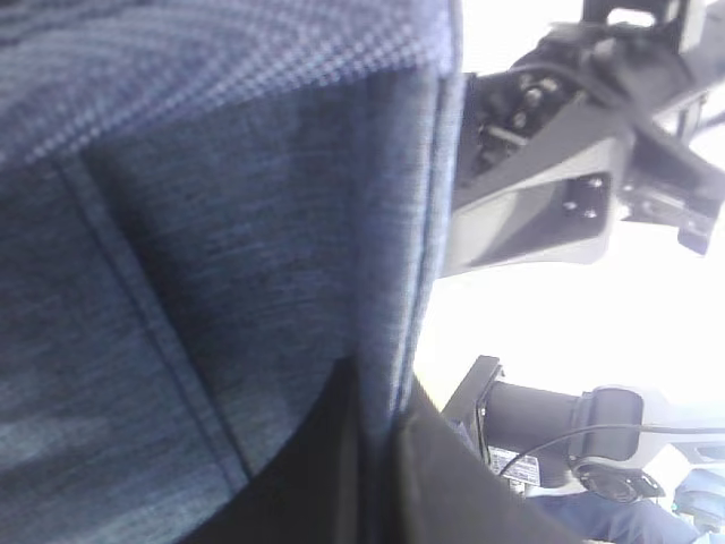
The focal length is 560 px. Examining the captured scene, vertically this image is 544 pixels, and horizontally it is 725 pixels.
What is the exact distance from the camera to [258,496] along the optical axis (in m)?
0.071

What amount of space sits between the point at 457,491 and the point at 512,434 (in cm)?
55.5

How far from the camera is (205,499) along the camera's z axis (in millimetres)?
125

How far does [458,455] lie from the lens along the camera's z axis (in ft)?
0.266

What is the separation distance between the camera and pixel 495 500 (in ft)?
0.229

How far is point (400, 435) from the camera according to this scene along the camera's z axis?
92 millimetres

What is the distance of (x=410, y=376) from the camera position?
0.338 ft

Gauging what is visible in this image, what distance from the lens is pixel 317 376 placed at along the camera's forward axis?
120mm

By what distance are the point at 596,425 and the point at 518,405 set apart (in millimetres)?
82

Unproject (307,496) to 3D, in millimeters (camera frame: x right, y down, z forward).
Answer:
(-7, 31, 70)

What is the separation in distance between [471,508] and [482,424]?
56.4 centimetres

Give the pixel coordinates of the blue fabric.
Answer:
(228,227)

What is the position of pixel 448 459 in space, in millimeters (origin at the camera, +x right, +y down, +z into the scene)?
(12, 29, 80)

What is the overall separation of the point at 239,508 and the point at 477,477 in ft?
0.103

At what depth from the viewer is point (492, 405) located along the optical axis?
602 mm
